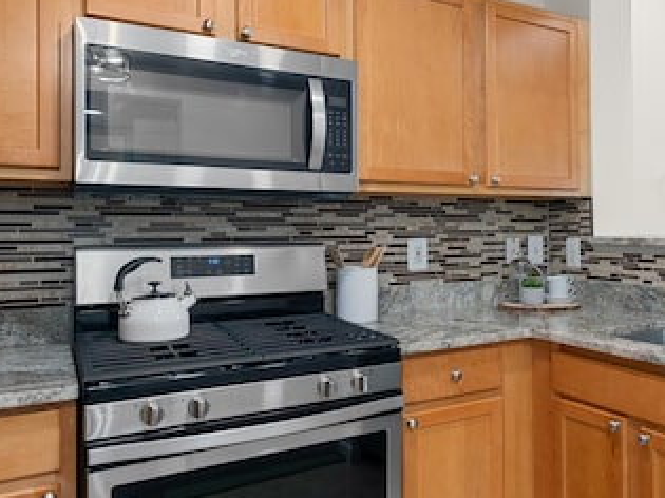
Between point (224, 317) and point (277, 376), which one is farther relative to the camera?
point (224, 317)

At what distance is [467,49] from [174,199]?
1101 millimetres

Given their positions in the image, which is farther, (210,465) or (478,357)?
(478,357)

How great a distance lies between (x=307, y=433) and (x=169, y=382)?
35 cm

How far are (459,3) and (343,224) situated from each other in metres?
0.89

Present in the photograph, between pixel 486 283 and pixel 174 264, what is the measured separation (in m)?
1.22

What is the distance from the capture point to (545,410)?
6.42 ft

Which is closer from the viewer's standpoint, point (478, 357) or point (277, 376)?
point (277, 376)

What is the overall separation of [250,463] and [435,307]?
1113 mm

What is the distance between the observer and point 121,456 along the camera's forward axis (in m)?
1.47

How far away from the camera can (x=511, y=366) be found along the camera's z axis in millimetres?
1969

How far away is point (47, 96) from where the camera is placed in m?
1.73

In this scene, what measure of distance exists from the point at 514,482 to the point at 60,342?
140cm

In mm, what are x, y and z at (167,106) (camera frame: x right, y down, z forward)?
(-410, -374, 1771)

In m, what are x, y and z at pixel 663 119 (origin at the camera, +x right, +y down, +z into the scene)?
(1.99, -0.78, 3.51)

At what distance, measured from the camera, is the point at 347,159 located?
197 centimetres

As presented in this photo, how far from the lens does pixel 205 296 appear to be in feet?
6.82

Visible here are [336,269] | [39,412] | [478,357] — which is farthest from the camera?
[336,269]

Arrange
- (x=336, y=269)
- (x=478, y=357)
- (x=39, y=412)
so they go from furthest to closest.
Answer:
(x=336, y=269) → (x=478, y=357) → (x=39, y=412)

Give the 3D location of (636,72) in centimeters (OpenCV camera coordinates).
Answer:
(184, -107, 355)

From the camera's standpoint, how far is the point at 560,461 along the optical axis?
1903mm

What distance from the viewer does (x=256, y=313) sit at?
2144 mm

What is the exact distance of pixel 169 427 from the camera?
1.49 meters
